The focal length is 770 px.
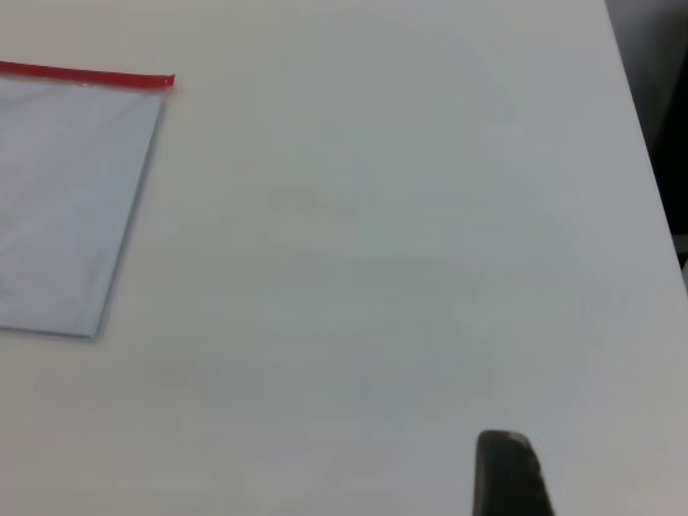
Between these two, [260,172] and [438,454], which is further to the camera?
[260,172]

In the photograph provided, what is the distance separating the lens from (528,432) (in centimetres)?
49.4

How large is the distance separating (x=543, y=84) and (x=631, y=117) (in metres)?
0.078

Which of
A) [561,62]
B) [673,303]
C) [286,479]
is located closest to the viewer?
[286,479]

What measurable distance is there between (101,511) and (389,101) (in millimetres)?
383

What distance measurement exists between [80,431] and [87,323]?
0.075 m

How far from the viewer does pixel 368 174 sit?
0.601 metres

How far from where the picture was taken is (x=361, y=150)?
2.014ft

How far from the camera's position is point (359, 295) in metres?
0.541

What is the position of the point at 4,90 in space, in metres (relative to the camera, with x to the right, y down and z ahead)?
(-0.267, -0.132, 0.621)

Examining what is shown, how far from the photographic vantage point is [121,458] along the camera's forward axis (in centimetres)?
46.9

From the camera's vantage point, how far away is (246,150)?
0.606 m

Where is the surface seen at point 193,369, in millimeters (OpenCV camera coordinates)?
(-97, 72, 503)

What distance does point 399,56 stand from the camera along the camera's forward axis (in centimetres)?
67.4

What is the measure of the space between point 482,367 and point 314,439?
0.404ft

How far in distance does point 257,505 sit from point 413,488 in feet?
0.310

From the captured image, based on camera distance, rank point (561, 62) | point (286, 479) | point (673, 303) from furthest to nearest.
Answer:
point (561, 62) > point (673, 303) > point (286, 479)

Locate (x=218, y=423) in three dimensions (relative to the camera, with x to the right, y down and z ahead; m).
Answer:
(-0.079, 0.104, 0.484)

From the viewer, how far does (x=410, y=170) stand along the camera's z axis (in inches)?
23.86

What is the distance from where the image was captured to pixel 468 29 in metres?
0.698

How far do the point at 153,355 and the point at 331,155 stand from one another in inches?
8.28

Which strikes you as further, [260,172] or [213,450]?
[260,172]

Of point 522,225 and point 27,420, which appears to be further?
point 522,225
